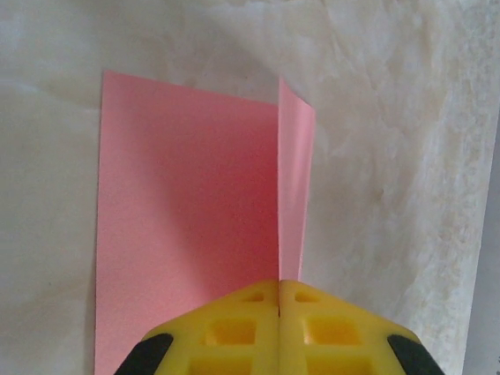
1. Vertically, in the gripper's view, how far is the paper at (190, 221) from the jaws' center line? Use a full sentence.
For the arm to point straight at the paper at (190, 221), its up/down shift in the gripper's own frame is 0.3 centimeters up.
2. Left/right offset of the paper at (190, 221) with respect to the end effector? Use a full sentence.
Compared with the fingertips, the paper at (190, 221) sits off to the side by 3.1 centimeters to the left.
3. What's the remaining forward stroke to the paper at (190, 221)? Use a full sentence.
Only counting the approach direction, the paper at (190, 221) is forward of the fingertip plane by 3.2 centimeters.
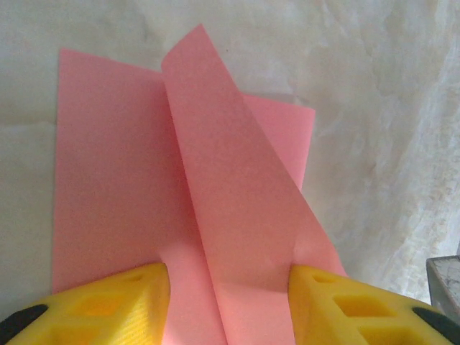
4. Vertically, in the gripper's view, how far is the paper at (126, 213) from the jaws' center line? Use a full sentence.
For the arm to point straight at the paper at (126, 213), its up/down shift in the gripper's own frame is 2.6 centimeters up.
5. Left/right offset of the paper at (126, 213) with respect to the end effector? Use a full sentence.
Compared with the fingertips, the paper at (126, 213) sits off to the side by 2.9 centimeters to the left.
